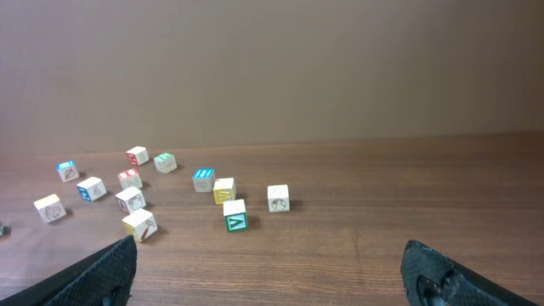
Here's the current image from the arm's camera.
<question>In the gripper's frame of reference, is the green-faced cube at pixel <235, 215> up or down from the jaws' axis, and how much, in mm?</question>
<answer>159mm down</answer>
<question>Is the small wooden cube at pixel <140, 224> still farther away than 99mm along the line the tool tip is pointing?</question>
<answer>yes</answer>
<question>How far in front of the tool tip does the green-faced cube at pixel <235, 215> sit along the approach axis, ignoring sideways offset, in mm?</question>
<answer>about 229mm</answer>
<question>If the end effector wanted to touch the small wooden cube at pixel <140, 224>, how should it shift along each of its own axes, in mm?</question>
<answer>174mm to the left, 170mm down and 221mm forward</answer>
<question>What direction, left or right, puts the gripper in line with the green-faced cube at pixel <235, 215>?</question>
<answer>left</answer>
